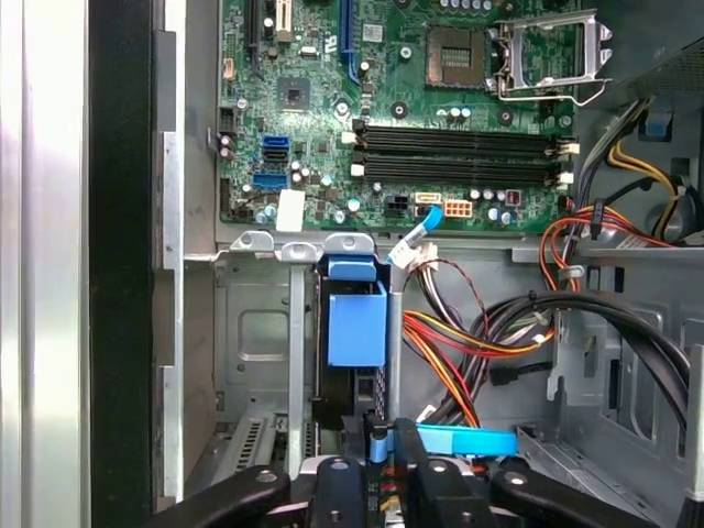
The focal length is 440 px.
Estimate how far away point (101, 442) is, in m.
0.137
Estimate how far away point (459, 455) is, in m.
0.161
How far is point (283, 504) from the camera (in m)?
0.104
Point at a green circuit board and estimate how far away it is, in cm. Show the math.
Location: (289, 88)
Edge pixels: (220, 115), (572, 115)
Apparent size = 572 - 220 = 352 px
True size ≈ 24.3 cm
Distance from the camera = focal length · true size / apparent size = 440 · 24.3 / 352 = 30.4 cm
